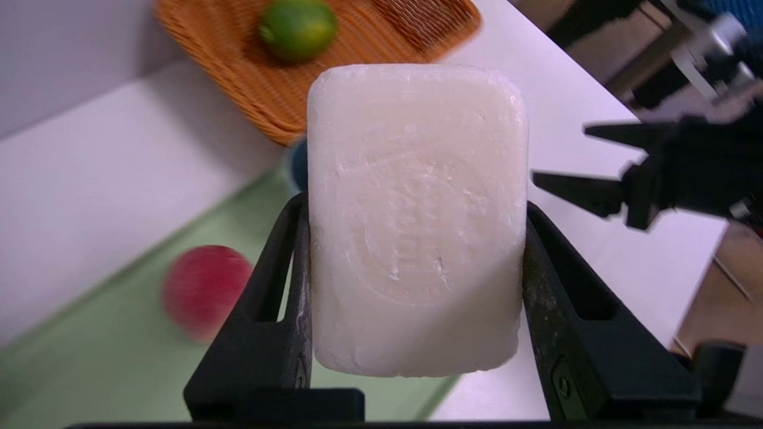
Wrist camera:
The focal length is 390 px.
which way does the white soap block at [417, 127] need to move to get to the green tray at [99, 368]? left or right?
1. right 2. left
2. left
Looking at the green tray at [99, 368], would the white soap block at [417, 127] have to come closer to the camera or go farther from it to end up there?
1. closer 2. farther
2. farther
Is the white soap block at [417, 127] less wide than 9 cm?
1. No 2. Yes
2. Yes
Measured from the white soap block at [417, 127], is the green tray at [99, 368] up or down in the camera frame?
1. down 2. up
1. down
